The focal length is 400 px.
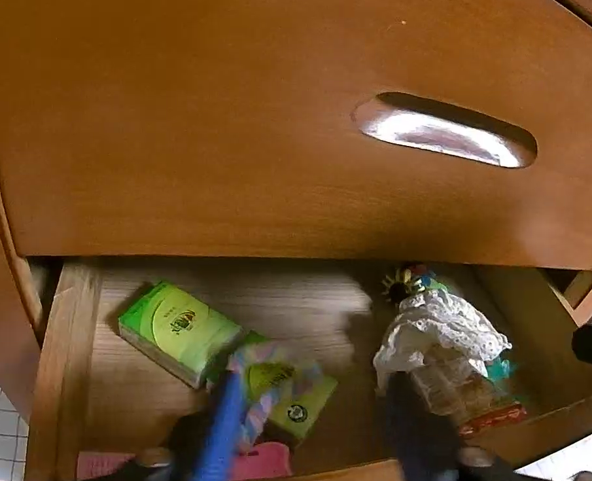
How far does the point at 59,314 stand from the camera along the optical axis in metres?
0.172

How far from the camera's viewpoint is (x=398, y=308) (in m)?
0.317

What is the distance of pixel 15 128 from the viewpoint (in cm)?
11.4

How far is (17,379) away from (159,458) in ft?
0.603

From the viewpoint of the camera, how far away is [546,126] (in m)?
0.160

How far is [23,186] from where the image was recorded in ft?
0.424

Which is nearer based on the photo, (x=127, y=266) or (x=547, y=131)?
(x=547, y=131)

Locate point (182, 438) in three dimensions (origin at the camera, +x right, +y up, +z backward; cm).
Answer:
(-2.8, -4.6, -8.5)

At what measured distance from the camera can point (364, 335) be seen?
291mm

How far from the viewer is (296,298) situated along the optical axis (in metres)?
0.303

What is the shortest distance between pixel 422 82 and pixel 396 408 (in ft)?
0.373

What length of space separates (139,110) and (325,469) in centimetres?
20.3

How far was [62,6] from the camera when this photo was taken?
9.4 cm

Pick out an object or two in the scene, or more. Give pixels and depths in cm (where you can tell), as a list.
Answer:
- open drawer (64, 353): 16.3 cm
- braided pastel rope (282, 391)
- white lace scrunchie (434, 336)

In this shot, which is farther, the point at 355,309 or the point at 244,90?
the point at 355,309

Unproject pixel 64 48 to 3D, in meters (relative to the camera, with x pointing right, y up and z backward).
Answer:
(-0.074, 0.063, -0.103)
